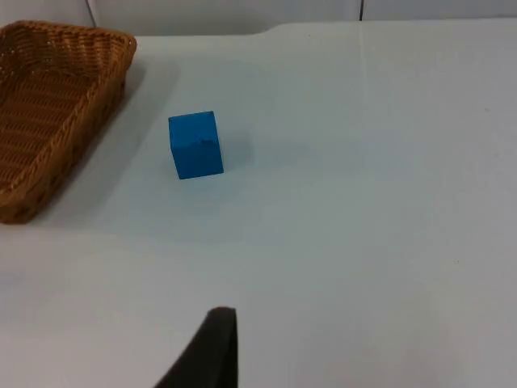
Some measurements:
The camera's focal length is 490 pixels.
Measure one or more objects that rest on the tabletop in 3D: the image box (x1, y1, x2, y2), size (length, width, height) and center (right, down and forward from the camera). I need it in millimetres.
1. blue cube: [169, 112, 224, 179]; [48, 48, 49]; [-66, -50, 532] mm

